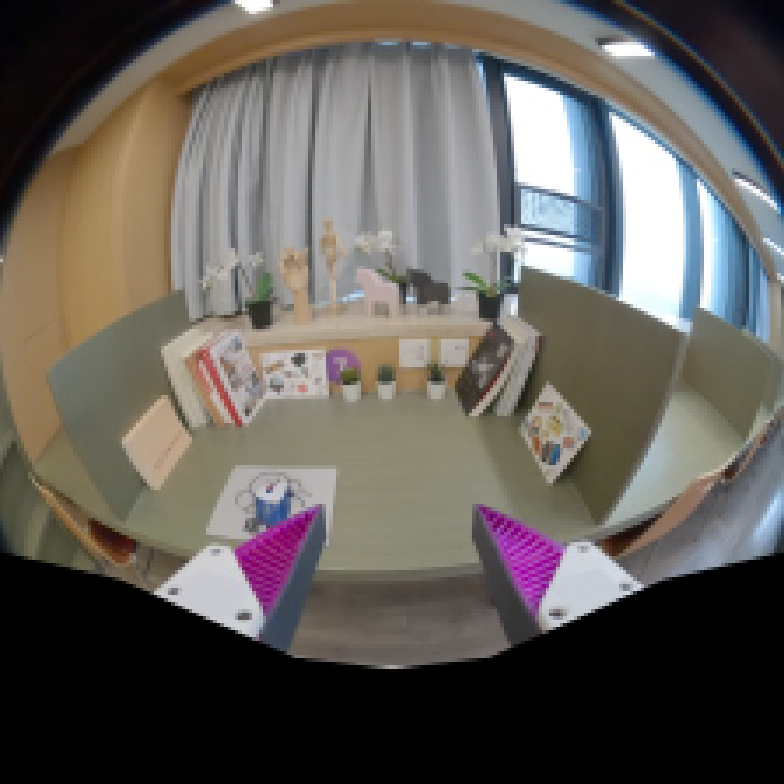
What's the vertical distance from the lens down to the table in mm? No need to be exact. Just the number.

459

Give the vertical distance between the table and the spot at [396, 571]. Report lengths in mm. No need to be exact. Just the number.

0

